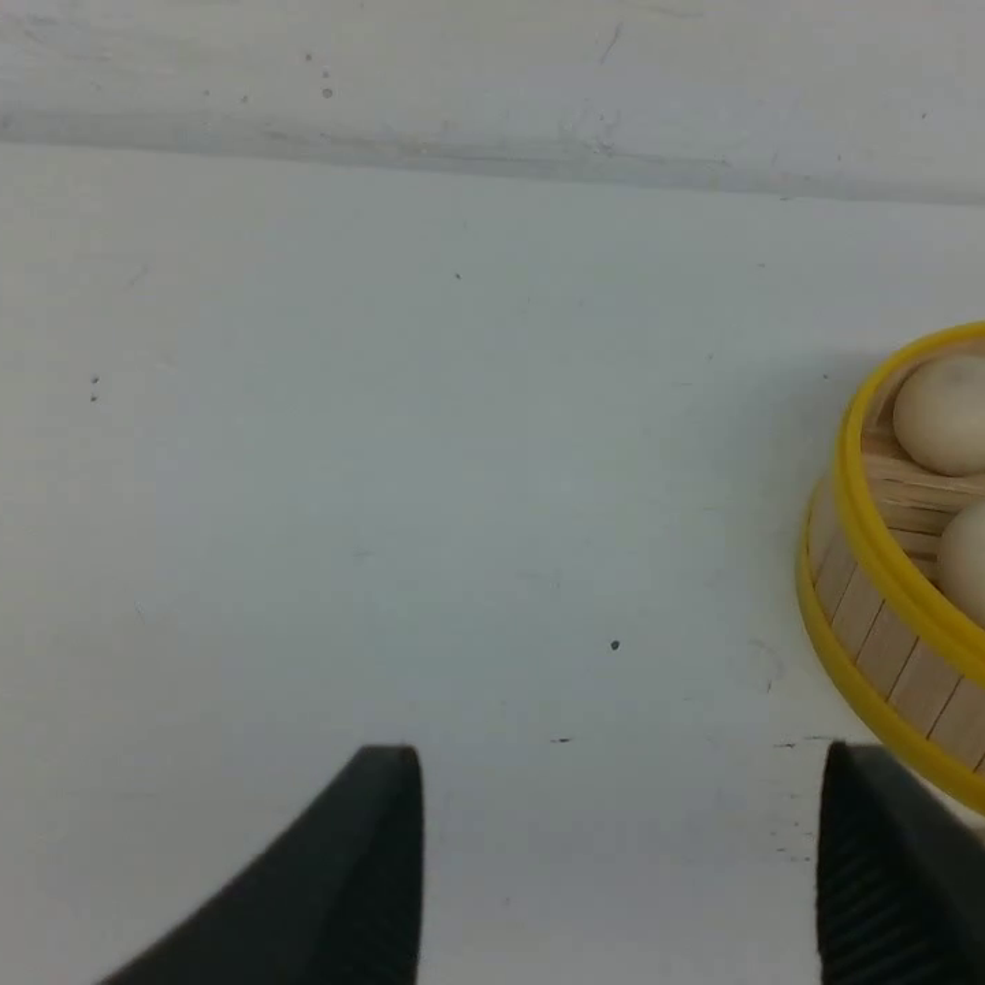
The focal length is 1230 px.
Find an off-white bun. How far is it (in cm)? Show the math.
Position in the image: (963, 398)
Opposite edges: (959, 356), (959, 475)
Size in pixels = 475 - 356 = 119 px
Physical size ≈ 4.9 cm
Depth = focal length × physical size / size in pixels = 1230 × 4.9 / 119 = 50.6 cm
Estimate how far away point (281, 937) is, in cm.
8.3
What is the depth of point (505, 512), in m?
0.506
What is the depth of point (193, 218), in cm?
63.2
